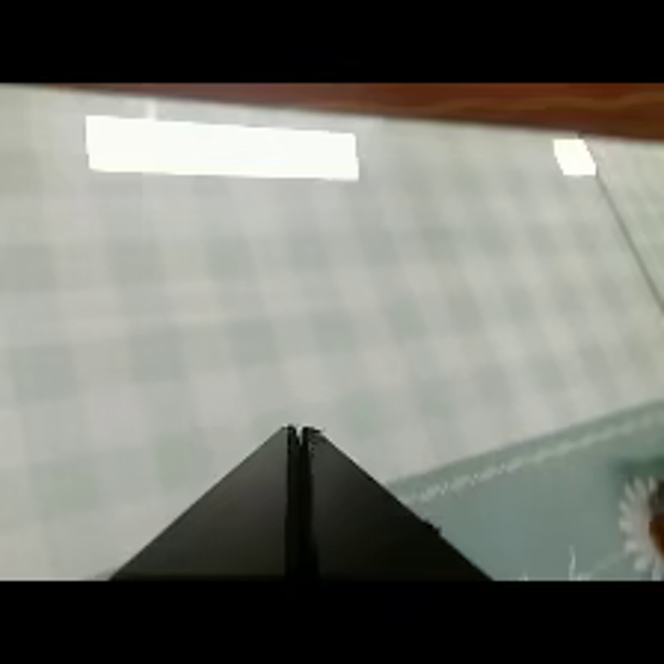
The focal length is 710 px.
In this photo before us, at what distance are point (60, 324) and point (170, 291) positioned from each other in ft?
0.276

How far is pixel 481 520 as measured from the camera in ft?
1.947

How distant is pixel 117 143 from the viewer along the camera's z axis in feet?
1.784

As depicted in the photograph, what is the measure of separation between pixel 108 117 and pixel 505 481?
446mm

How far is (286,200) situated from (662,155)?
2.041 ft

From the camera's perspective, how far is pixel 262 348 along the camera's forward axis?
54.7cm

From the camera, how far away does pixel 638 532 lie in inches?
26.75

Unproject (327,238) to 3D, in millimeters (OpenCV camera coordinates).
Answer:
(16, -91, 617)

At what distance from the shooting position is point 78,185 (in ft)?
1.692

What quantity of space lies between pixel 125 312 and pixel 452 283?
0.316 m

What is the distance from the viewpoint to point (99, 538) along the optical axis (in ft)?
1.452

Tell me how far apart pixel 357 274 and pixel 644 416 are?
36.1 centimetres

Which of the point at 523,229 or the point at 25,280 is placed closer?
the point at 25,280

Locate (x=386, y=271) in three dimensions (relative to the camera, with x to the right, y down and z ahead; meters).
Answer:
(0.069, -0.065, 0.637)

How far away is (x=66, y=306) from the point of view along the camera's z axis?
48.2 cm

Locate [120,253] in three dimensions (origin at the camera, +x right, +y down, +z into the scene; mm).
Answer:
(-137, -65, 515)

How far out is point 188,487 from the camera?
0.482 meters

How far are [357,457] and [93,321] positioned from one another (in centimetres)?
22.3

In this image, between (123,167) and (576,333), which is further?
(576,333)

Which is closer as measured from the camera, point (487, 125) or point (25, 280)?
point (25, 280)

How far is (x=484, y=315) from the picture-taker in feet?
2.228
